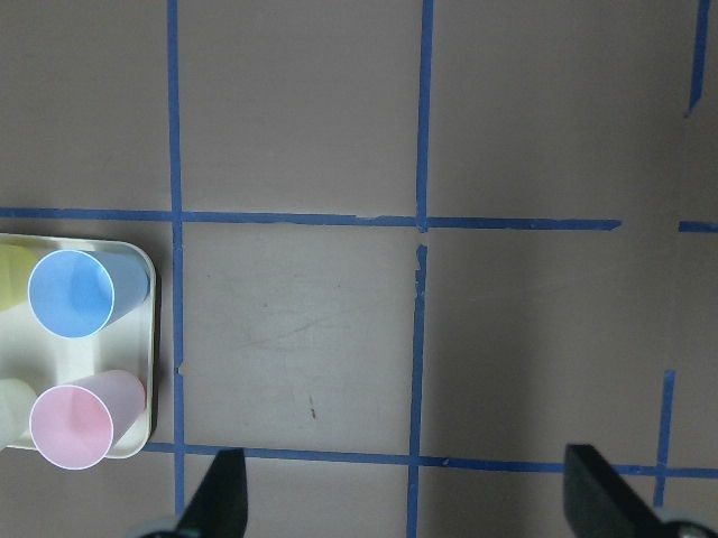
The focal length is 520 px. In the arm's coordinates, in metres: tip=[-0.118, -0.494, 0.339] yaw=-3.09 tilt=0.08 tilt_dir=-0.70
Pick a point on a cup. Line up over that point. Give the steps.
Cup: pixel (81, 290)
Spot straight below the gripper: (397, 307)
Gap right in the picture ≈ -0.301 m
Gap up in the picture ≈ 0.024 m
Picture right, in the arm's axes = (cos(yaw), sin(yaw)) = (cos(-3.09), sin(-3.09)) = (-0.999, -0.052)
Picture up, in the arm's axes = (-sin(yaw), cos(yaw)) = (0.052, -0.999)
Move = gap right × picture right + gap up × picture up = -0.301 × (-0.999, -0.052) + 0.024 × (0.052, -0.999) = (0.302, -0.008) m
Target = tip + move = (-0.118, -0.494) + (0.302, -0.008) = (0.184, -0.502) m
Distance to move = √(0.302² + (-0.008)²) = 0.302 m
Lined up before moving (within 0.02 m)? 0.302 ≥ 0.02, so no
